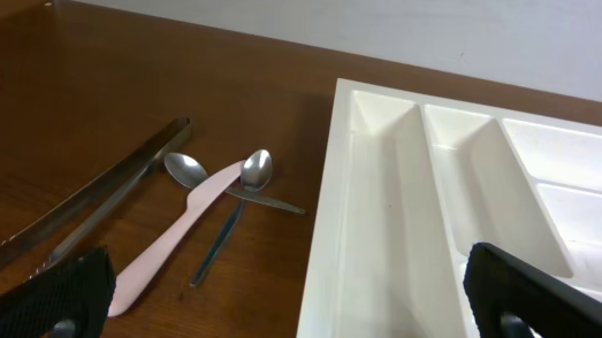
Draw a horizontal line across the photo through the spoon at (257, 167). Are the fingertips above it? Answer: no
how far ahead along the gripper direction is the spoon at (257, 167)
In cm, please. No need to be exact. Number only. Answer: 21
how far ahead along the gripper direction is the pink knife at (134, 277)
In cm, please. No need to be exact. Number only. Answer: 11
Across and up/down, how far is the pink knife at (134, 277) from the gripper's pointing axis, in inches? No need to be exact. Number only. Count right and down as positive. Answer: -4, 5
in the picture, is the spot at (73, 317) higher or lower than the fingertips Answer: lower
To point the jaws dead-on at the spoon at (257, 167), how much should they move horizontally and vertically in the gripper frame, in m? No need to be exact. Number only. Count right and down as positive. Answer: -0.03, 0.10
